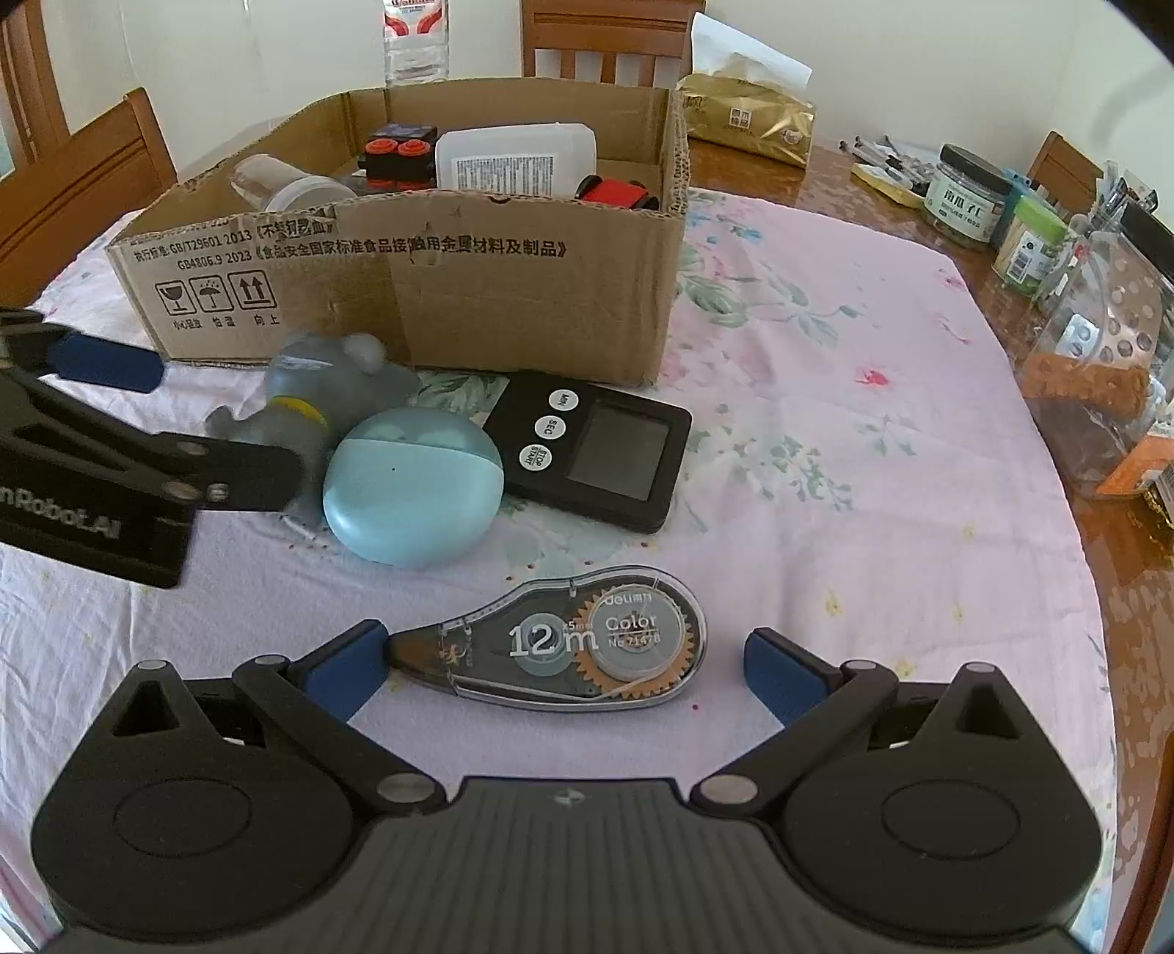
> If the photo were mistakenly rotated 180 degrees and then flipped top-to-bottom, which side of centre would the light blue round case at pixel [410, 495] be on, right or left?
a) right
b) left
a
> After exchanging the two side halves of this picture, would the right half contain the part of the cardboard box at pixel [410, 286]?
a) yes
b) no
a
